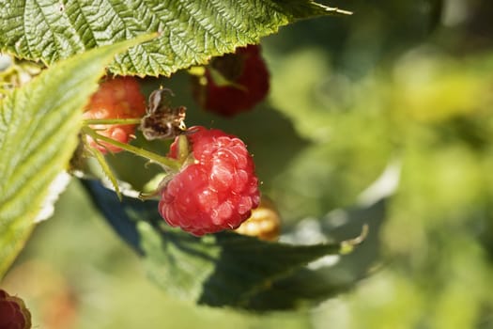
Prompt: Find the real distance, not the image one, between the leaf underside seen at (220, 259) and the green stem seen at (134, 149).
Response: Best guess: 4.9 cm.

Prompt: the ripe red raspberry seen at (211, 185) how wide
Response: Maybe 1.8 cm.

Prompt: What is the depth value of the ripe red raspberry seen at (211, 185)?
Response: I'd estimate 19.2 cm.

